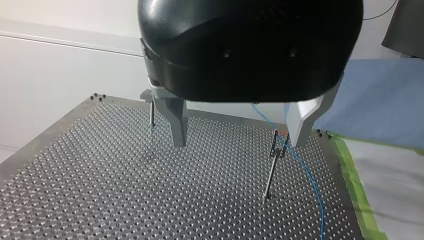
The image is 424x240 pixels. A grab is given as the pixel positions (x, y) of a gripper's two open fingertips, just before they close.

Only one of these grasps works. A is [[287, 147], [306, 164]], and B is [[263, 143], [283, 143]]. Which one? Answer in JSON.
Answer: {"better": "B", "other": "misses"}

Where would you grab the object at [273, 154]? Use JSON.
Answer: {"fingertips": [[269, 147], [294, 139]]}

